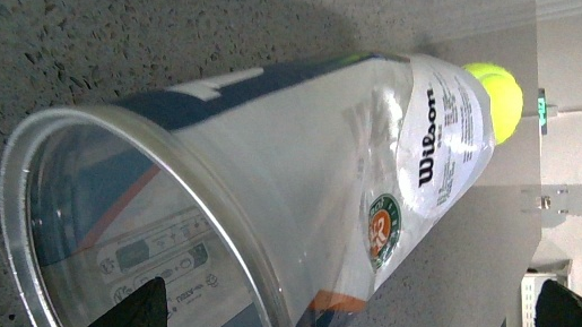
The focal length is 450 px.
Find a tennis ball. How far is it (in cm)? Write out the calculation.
Pixel: (503, 89)
Edge pixels: (486, 64), (515, 130)
Apparent size = sqrt((515 - 486)^2 + (130 - 64)^2) = 72 px
Physical size ≈ 5.5 cm
Distance = focal length * physical size / apparent size = 450 * 5.5 / 72 = 34.4 cm
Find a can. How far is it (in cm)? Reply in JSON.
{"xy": [272, 190], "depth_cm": 8.5}
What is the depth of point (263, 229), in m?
0.079
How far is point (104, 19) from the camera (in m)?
0.123
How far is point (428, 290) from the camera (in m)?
0.367
